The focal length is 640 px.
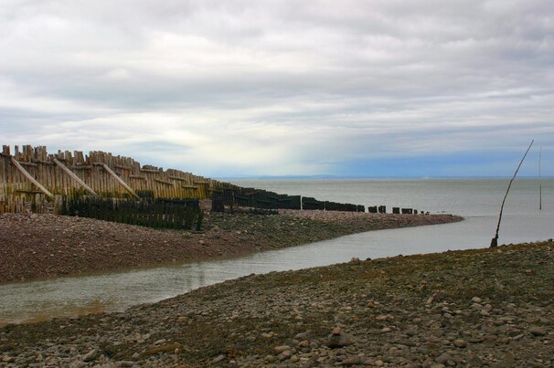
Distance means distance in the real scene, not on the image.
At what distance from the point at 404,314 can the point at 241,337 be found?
2.24 meters

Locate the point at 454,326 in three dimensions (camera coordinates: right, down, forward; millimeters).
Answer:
(2203, 1768, 7929)

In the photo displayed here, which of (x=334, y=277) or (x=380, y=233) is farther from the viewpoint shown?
(x=380, y=233)

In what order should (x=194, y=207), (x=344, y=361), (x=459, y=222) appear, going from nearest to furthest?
(x=344, y=361), (x=194, y=207), (x=459, y=222)

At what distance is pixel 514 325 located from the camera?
7.67 m

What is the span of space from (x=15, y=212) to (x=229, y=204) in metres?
11.4

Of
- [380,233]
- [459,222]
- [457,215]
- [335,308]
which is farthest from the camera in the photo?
[457,215]

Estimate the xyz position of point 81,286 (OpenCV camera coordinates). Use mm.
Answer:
(-4635, 2432, 15223)

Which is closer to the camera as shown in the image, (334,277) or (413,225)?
(334,277)

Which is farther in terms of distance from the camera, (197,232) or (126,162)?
(126,162)

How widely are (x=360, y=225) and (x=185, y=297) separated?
22224 mm

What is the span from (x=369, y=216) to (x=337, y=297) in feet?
90.0

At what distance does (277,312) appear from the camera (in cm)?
953

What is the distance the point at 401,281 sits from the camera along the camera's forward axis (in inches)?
428

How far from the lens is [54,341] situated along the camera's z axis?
9126 mm

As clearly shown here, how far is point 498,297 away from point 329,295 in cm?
270

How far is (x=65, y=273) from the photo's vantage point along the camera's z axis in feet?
55.0

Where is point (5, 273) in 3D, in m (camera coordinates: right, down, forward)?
(-6.77, 2.24, 16.01)

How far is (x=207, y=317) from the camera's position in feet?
32.1

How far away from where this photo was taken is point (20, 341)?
924cm

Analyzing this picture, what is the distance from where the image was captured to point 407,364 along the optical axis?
6.64 metres

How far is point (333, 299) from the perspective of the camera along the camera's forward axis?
10.1 m

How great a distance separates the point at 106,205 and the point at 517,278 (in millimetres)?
16843
